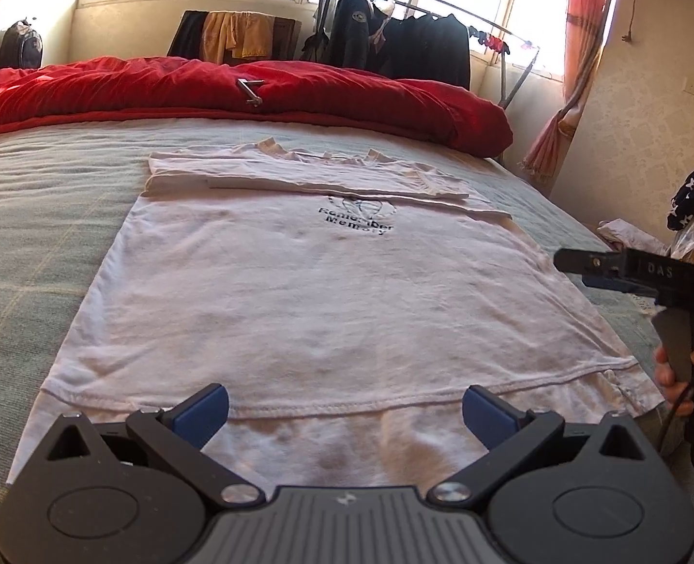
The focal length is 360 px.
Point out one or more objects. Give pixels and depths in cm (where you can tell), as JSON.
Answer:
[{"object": "red duvet", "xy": [233, 92], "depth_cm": 72.9}, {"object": "wall", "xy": [659, 111]}, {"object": "pale pink T-shirt", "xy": [330, 305], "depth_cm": 24.1}]

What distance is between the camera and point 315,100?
789mm

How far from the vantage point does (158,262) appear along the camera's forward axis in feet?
0.776

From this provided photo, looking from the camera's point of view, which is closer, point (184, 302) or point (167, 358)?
point (167, 358)

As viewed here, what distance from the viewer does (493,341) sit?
245 mm

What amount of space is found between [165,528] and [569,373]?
0.932 feet

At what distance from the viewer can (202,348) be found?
7.16 inches

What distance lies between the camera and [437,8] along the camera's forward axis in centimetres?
202.5

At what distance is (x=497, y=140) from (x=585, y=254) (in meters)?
0.876

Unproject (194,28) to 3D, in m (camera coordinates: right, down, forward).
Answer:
(-0.760, -1.289, 1.368)

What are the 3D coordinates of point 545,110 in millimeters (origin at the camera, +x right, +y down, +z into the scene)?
(1278, -1133, 1896)

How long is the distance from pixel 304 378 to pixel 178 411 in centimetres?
9.1

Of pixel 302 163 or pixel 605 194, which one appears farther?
pixel 605 194

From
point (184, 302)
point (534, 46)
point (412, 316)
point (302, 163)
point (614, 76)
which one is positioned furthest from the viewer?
point (534, 46)

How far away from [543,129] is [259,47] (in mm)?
1723

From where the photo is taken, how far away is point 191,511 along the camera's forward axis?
1.91 inches

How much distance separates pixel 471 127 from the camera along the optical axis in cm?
91.1

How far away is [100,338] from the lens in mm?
166
